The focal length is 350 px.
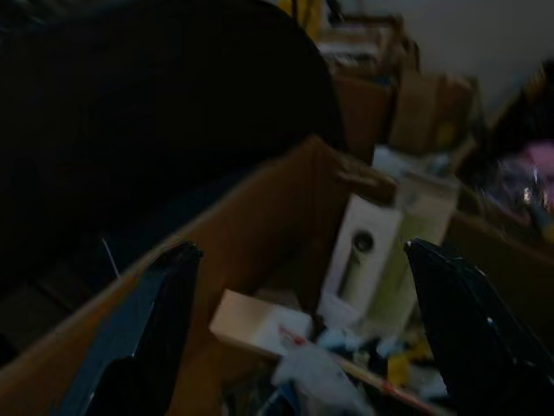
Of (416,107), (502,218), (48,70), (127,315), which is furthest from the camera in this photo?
(416,107)

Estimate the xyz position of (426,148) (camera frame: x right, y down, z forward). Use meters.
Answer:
(0.379, -0.152, 0.911)

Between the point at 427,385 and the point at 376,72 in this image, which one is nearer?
the point at 427,385

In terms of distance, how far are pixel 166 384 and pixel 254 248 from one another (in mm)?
309

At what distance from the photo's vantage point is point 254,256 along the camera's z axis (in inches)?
15.62

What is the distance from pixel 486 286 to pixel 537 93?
0.866 m

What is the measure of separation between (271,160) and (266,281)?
15.8 cm

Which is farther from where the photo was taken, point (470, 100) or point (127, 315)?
point (470, 100)

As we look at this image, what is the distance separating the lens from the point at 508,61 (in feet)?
2.819

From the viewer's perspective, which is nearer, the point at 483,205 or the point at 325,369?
the point at 325,369

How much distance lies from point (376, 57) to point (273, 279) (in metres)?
0.714

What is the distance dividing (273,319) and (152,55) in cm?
26.7

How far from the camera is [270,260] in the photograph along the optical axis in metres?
0.426

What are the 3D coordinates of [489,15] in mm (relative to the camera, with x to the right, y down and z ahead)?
(504, -463, 844)

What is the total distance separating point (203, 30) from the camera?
1.010 feet

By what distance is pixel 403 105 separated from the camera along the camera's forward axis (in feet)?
2.958

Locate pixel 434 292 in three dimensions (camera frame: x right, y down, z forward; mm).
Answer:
(40, 22, 92)

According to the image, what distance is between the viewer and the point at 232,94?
0.334 m

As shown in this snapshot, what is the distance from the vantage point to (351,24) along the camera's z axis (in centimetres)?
100.2

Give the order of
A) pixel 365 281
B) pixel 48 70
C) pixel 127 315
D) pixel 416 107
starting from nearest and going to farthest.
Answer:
pixel 127 315, pixel 48 70, pixel 365 281, pixel 416 107

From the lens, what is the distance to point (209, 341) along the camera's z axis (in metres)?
0.399

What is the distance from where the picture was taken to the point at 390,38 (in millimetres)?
924

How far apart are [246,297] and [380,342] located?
0.143 meters
